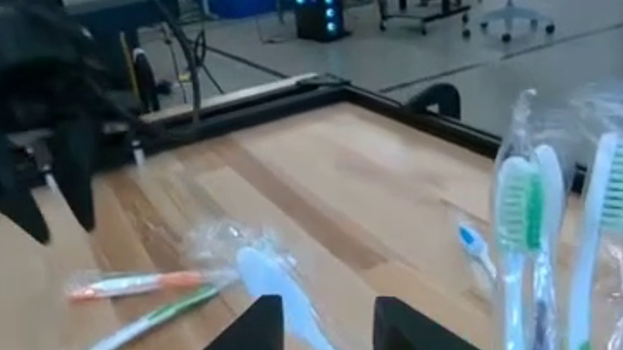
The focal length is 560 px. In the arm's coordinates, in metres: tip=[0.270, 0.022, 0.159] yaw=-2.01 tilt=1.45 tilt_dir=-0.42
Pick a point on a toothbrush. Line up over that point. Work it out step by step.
Toothbrush: pixel (622, 171)
Spot straight below the gripper: below the picture
Offset right in the picture ≈ 0.092 m
Offset up in the picture ≈ 0.067 m
Picture right, in the arm's axes = (cos(yaw), sin(yaw)) = (cos(-2.01), sin(-2.01)) = (-0.425, -0.905)
Picture up, in the arm's axes = (-sin(yaw), cos(yaw)) = (0.905, -0.425)
Move = offset right × picture right + offset up × picture up = 0.092 × (-0.425, -0.905) + 0.067 × (0.905, -0.425) = (0.022, -0.112) m
New position = tip + move = (0.270, 0.022) + (0.022, -0.112) = (0.292, -0.090) m
Length of the move = √(0.022² + (-0.112)²) = 0.114 m
Lined up before the move (within 0.02 m)? 0.114 ≥ 0.02, so no
